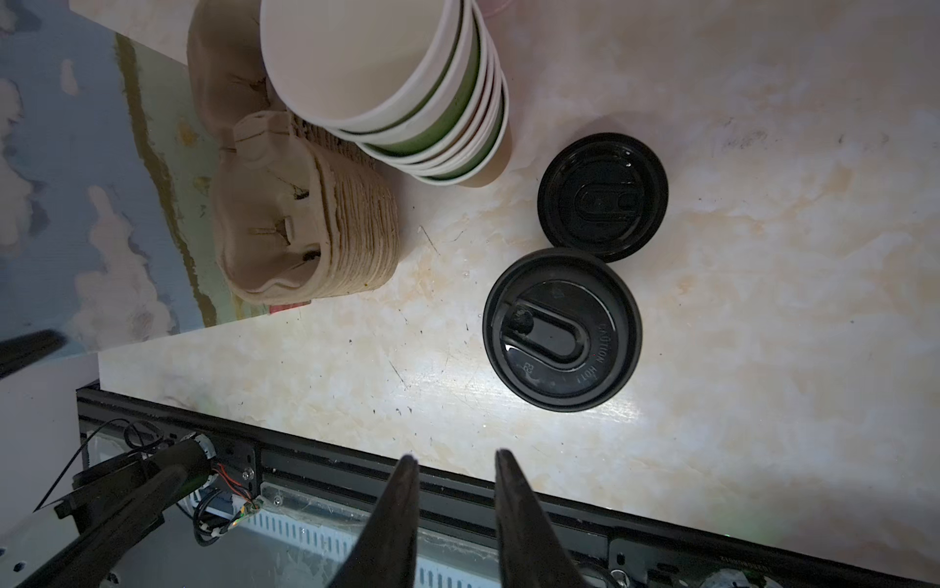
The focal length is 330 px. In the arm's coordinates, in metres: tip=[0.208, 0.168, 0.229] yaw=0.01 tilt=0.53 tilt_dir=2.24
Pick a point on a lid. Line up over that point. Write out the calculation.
Lid: at (563, 331)
Spot straight below the gripper: (520, 369)
Offset right in the picture ≈ 0.023 m
Offset up in the picture ≈ 0.023 m
Picture right, in the arm's axes = (cos(yaw), sin(yaw)) = (cos(0.01), sin(0.01)) = (1.000, 0.010)
Picture up, in the arm's axes = (-sin(yaw), cos(yaw)) = (-0.010, 1.000)
Move = offset right × picture right + offset up × picture up = 0.023 × (1.000, 0.010) + 0.023 × (-0.010, 1.000) = (0.023, 0.023) m
Target = tip + move = (0.208, 0.168) + (0.023, 0.023) = (0.231, 0.191) m
Length of the move = √(0.023² + 0.023²) = 0.033 m
Lined up to begin with (within 0.02 m)? 0.033 ≥ 0.02, so no
